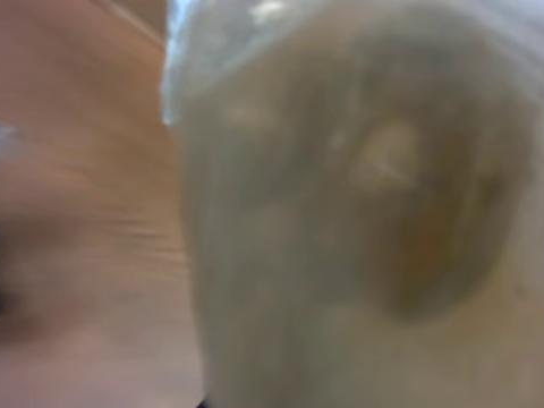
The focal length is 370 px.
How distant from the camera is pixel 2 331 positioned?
1.225 feet

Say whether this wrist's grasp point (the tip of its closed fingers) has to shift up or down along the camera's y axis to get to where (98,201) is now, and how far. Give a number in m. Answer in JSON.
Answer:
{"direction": "up", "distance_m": 0.038}

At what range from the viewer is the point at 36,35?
578mm

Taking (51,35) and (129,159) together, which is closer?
(129,159)

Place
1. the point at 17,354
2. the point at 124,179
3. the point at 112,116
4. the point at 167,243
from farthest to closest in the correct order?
the point at 112,116, the point at 124,179, the point at 167,243, the point at 17,354

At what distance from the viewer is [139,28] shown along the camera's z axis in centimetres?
62.5

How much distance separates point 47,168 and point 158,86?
0.641 feet

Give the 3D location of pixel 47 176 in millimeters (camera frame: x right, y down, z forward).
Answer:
(-272, -34, 463)

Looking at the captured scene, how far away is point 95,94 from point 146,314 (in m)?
0.329

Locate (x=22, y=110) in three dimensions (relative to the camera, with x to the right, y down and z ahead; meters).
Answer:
(-0.330, -0.124, 0.506)

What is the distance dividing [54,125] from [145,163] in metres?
0.132

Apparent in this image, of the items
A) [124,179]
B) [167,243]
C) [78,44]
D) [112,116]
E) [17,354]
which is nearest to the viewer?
[17,354]

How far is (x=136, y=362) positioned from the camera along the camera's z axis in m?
0.377

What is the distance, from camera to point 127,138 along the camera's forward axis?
0.510 m

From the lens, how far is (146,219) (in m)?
0.455

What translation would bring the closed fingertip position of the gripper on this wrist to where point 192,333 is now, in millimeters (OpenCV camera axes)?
(-90, 104, 302)

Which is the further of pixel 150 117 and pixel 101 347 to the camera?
pixel 150 117

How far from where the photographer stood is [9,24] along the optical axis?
0.581m

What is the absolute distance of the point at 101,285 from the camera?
1.342ft

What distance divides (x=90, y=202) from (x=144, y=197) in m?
0.061

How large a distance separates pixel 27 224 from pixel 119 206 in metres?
0.096

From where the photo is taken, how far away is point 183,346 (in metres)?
0.390

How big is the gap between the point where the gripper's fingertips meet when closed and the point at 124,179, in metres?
0.434

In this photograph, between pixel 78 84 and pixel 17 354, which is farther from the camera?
pixel 78 84

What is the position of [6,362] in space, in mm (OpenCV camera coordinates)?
(-249, 149, 361)

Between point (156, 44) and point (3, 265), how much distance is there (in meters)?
0.397
